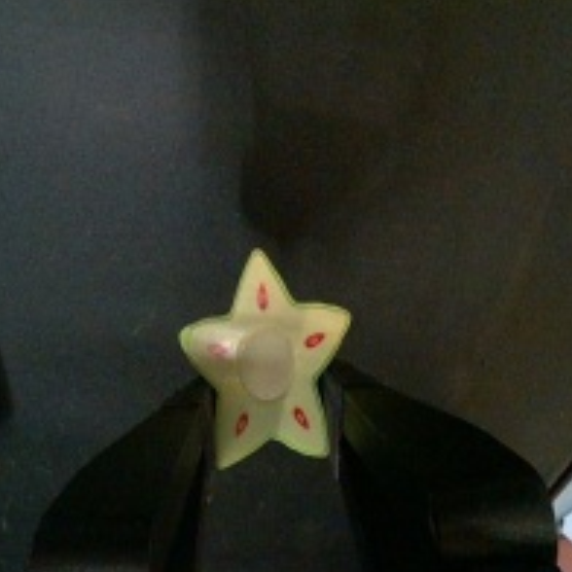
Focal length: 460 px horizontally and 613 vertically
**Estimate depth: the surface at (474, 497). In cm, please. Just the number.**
7.4

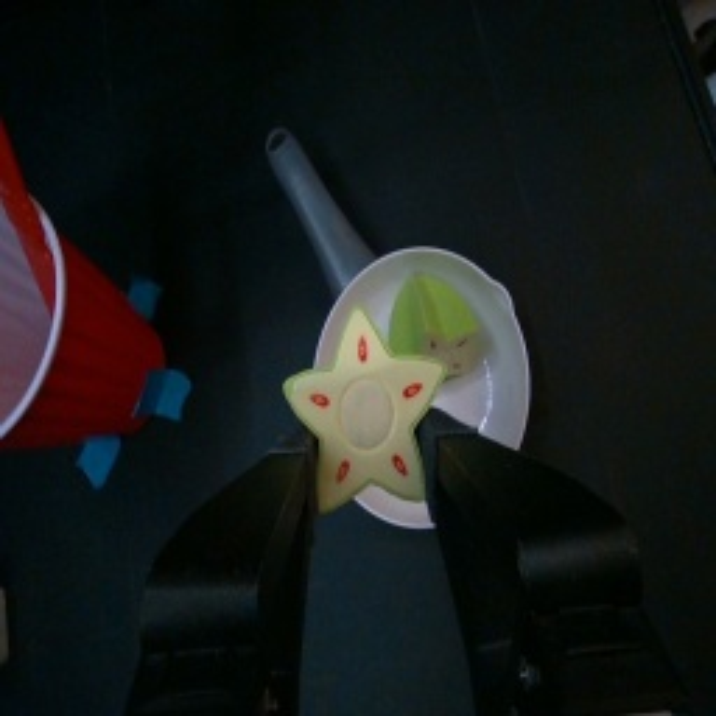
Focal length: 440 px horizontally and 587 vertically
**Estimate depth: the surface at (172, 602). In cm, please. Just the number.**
7.0

